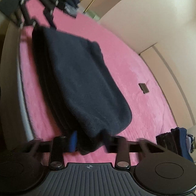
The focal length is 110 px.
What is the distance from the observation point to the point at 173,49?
1.525m

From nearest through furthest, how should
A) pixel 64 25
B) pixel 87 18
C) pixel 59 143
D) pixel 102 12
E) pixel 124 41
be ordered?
pixel 59 143 → pixel 64 25 → pixel 87 18 → pixel 102 12 → pixel 124 41

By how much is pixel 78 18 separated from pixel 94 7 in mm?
574

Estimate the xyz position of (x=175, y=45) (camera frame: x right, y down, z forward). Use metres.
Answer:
(1.389, -0.935, 1.480)

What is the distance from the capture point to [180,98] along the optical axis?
1.528m

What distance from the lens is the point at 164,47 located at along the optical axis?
5.313 feet

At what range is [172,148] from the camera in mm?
457

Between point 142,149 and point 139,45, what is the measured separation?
5.887 ft

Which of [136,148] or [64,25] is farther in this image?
[64,25]

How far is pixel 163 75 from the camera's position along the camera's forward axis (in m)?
1.684

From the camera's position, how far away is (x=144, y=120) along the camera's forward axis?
42.3 centimetres

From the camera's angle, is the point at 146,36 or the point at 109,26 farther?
the point at 146,36

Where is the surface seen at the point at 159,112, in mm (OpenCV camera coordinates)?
(457, 103, 742)

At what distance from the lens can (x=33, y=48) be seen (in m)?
0.181

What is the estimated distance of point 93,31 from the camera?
22.55 inches

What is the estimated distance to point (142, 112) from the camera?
43.9cm

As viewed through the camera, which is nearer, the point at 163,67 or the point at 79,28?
the point at 79,28

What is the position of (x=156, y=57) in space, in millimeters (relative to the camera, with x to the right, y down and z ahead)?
(1058, -722, 1723)

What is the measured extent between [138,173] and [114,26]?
134.7 cm

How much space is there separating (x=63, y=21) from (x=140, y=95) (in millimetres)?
520

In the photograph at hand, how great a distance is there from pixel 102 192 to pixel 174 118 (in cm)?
203.5

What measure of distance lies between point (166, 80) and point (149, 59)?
0.477 m

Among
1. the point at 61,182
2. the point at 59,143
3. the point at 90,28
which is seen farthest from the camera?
the point at 90,28
